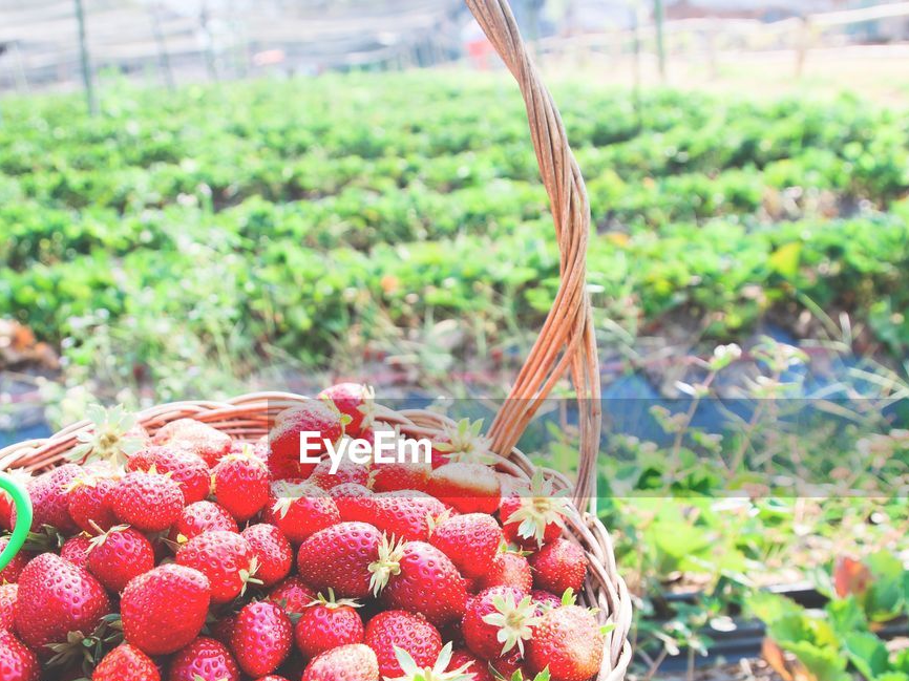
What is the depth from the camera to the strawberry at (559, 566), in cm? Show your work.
Opposite edges: (560, 537), (560, 595)
Real size across the line of sight ≈ 2.6 cm
Apparent size = 595 - 537 = 58 px
Focal length ≈ 1090 px
Distance from the camera = focal length · real size / apparent size = 1090 · 2.6 / 58 = 48.9 cm
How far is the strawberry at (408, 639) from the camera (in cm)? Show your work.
Opposite edges: (364, 642), (442, 642)
Real size across the line of sight ≈ 3.1 cm
Apparent size = 442 - 364 = 78 px
Distance from the camera = focal length · real size / apparent size = 1090 · 3.1 / 78 = 43.3 cm
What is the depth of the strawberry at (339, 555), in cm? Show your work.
Opposite edges: (296, 558), (378, 558)
Real size across the line of sight ≈ 3.4 cm
Apparent size = 378 - 296 = 82 px
Distance from the camera = focal length · real size / apparent size = 1090 · 3.4 / 82 = 45.2 cm
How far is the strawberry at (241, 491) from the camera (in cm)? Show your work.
Opposite edges: (241, 452), (241, 521)
Real size across the line of sight ≈ 3.1 cm
Apparent size = 521 - 452 = 69 px
Distance from the camera = focal length · real size / apparent size = 1090 · 3.1 / 69 = 49.0 cm
